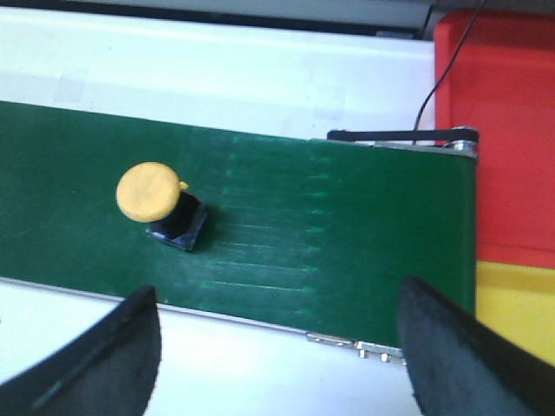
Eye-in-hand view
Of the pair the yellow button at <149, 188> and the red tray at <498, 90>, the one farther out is the red tray.
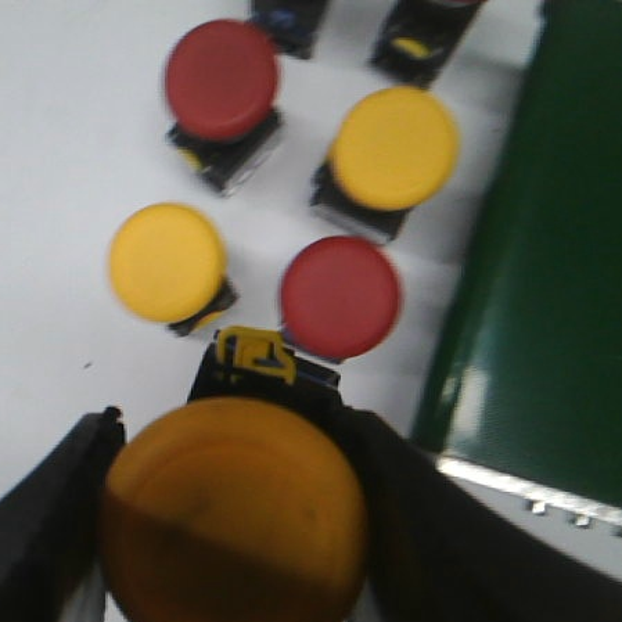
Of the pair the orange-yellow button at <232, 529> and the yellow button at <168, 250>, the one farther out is the yellow button.
